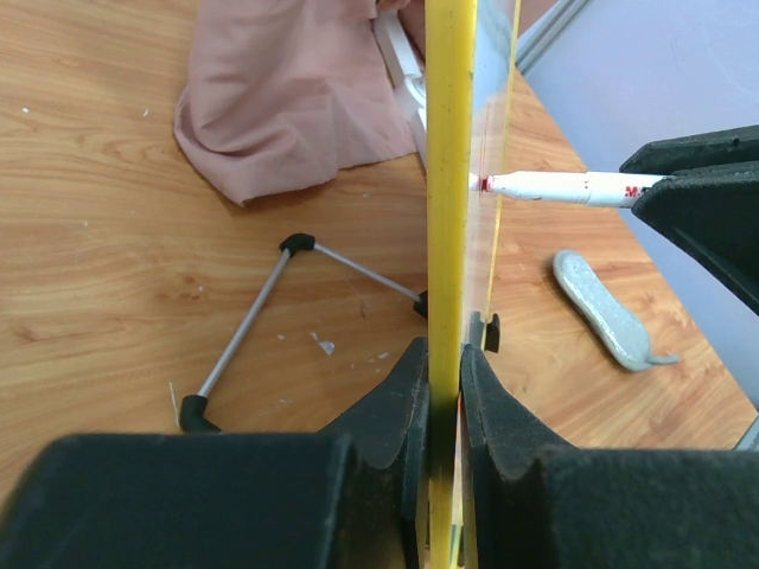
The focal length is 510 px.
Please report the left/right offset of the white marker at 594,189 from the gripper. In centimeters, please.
4.1 cm right
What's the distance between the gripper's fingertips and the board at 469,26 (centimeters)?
10.2 cm
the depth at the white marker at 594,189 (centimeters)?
14.2 cm
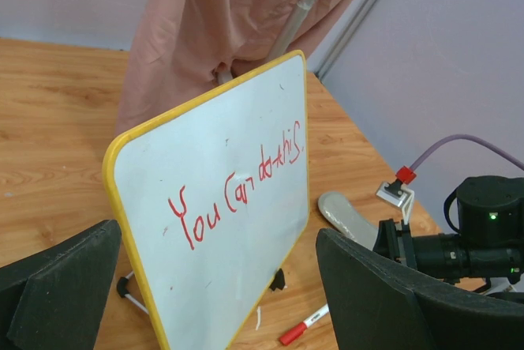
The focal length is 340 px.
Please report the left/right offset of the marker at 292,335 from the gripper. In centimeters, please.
9.7 cm right
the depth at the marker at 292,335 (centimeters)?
44.8 cm
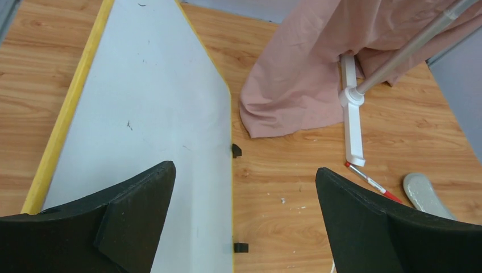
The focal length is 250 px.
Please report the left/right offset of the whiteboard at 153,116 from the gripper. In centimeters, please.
8.6 cm left
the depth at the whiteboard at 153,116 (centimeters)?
22.6 cm
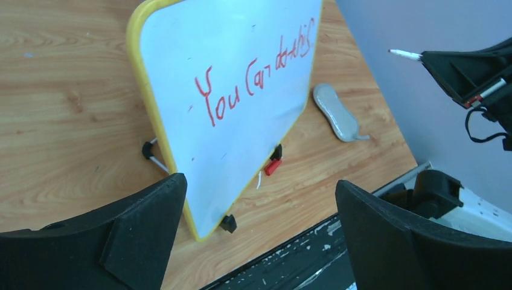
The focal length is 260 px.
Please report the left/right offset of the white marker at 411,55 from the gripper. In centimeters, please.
20.9 cm right
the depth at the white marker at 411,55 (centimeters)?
36.5 cm
